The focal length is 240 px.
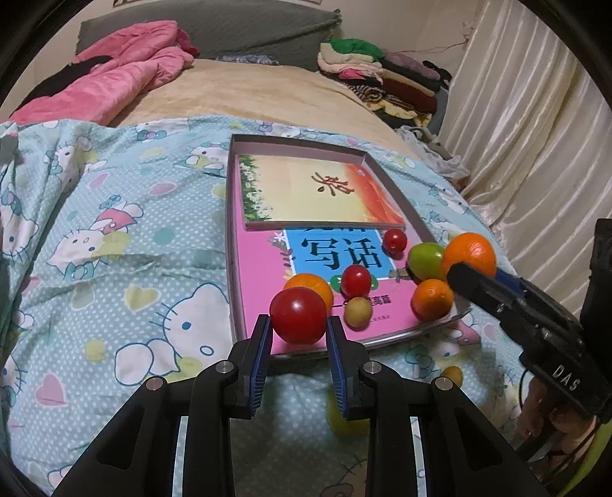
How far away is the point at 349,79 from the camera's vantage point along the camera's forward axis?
46.39 inches

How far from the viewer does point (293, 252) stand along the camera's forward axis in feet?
0.727

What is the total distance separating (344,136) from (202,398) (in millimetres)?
494

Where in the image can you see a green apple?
(424, 260)

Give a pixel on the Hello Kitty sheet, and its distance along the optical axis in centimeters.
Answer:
(115,229), 17.2 centimeters

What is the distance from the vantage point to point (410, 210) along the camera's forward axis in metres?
0.284

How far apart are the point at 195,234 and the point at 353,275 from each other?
145 millimetres

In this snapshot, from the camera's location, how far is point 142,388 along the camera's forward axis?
6.0 centimetres

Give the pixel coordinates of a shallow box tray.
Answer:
(231,237)

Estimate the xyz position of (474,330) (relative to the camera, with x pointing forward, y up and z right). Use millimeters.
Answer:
(206, -78, 196)

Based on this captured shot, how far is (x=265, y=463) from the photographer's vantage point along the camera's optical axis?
11.0 cm

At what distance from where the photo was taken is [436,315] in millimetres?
189

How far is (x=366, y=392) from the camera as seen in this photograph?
0.069 meters

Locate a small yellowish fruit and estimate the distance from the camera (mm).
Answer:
(358, 312), 176 mm

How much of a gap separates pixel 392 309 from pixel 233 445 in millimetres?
175

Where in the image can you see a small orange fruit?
[451,375]

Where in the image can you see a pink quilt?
[115,69]

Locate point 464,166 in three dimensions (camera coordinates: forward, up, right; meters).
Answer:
(1.108, 0.582, 1.001)

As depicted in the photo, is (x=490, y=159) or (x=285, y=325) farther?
(x=490, y=159)

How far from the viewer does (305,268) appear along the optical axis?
21.3cm

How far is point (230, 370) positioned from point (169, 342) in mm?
96

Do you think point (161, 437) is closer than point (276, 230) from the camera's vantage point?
Yes

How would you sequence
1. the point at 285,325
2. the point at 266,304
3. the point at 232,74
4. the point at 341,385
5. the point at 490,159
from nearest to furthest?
the point at 341,385, the point at 285,325, the point at 266,304, the point at 232,74, the point at 490,159
